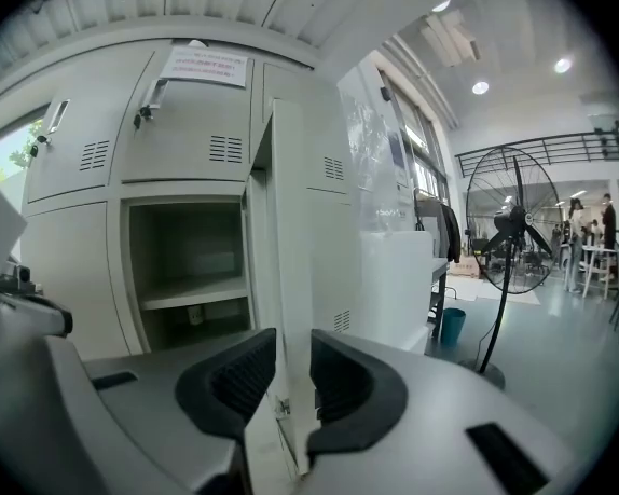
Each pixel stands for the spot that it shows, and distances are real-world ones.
[request] How far is the spot at pixel (333,304) from the spot at pixel (188,263)?
[reply] 57.5 cm.
[request] How far is the spot at pixel (184,160) located from the spot at pixel (397,132)?
[reply] 223.8 cm.
[request] Depth to the spot at pixel (336,152), please.
[reply] 45.4 cm.
